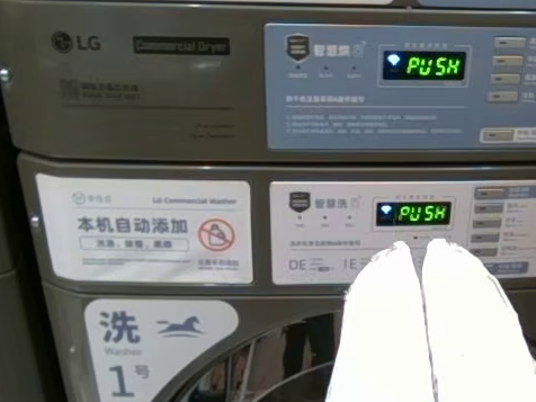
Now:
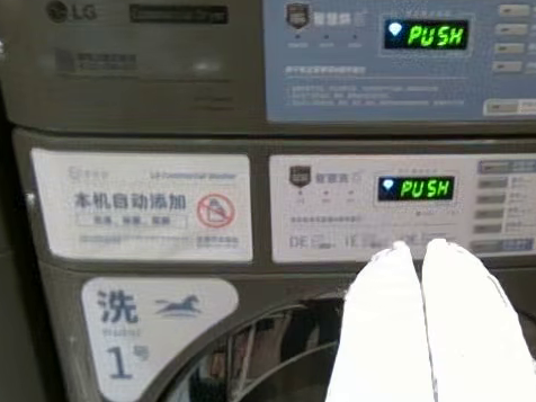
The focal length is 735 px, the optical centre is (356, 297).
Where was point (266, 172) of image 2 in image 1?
[266, 198]
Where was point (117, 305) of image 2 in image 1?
[119, 325]
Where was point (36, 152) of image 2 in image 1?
[40, 177]
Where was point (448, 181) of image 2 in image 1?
[445, 206]
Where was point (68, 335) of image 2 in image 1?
[69, 348]
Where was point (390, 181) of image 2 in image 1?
[388, 206]
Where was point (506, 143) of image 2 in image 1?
[502, 169]
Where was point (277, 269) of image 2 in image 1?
[277, 291]
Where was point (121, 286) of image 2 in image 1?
[123, 307]
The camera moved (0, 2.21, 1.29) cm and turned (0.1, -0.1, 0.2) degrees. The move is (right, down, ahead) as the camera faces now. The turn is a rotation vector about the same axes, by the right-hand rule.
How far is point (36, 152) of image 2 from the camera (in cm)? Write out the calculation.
In image 1: (40, 177)
Lens distortion: small
Without the rotation = (40, 177) rotated by (-0.1, 0.1, -0.2) degrees = (41, 180)
Disparity in y = 180 - 152 = 28 px
Pixels from centre = 180 - 297 = -117 px
Depth = (focal length * move down - pixels from centre * move ahead) / disparity = (735 * 2.21 - (-117) * 1.29) / 28 = (1624.35 - (-150.93)) / 28 = 1775.28 / 28 = 63.4 cm
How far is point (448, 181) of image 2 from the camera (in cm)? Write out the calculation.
In image 1: (445, 206)
Lens distortion: small
Without the rotation = (445, 206) rotated by (-0.1, 0.1, -0.2) degrees = (446, 207)
Disparity in y = 207 - 181 = 26 px
Pixels from centre = 207 - 297 = -90 px
Depth = (focal length * move down - pixels from centre * move ahead) / disparity = (735 * 2.21 - (-90) * 1.29) / 26 = (1624.35 - (-116.1)) / 26 = 1740.45 / 26 = 66.9 cm
